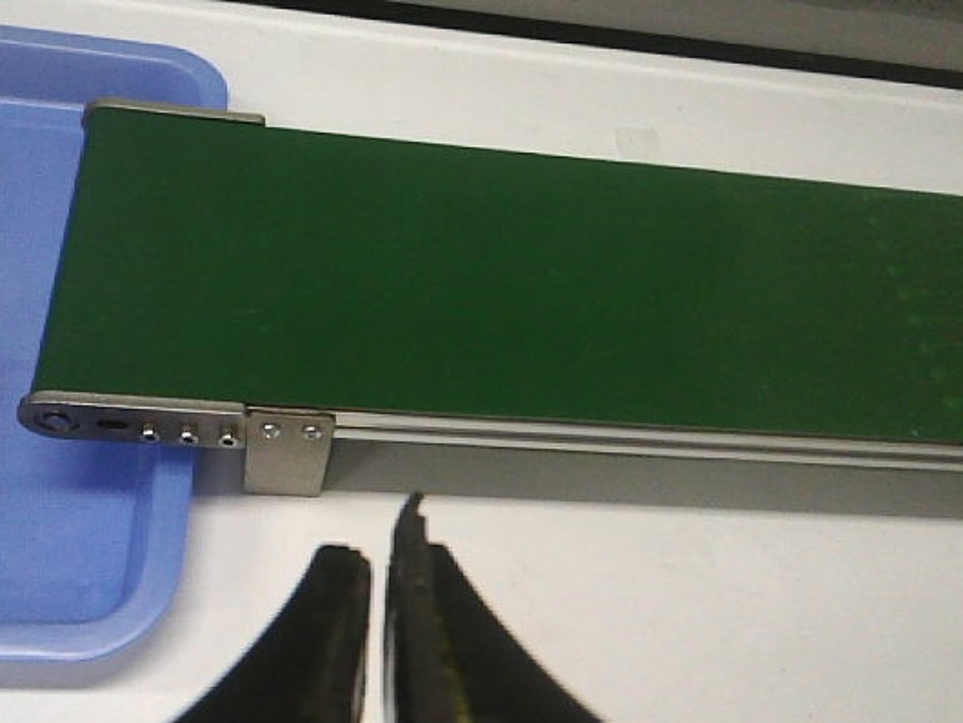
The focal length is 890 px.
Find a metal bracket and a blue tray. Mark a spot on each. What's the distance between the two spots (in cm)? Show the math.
Metal bracket: pixel (289, 444), depth ≈ 34.8 cm
Blue tray: pixel (40, 553), depth ≈ 35.6 cm
Offset in the image plane ≈ 10.9 cm
Depth offset = 35.6 − 34.8 = 0.8 cm
Distance = √(offset in the image plane² + depth offset²) = √(10.9² + 0.8²) = 10.9 cm
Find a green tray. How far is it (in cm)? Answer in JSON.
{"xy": [326, 286], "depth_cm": 36.3}
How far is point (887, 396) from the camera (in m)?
0.375
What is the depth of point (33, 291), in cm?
41.8
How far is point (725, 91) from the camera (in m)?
0.581
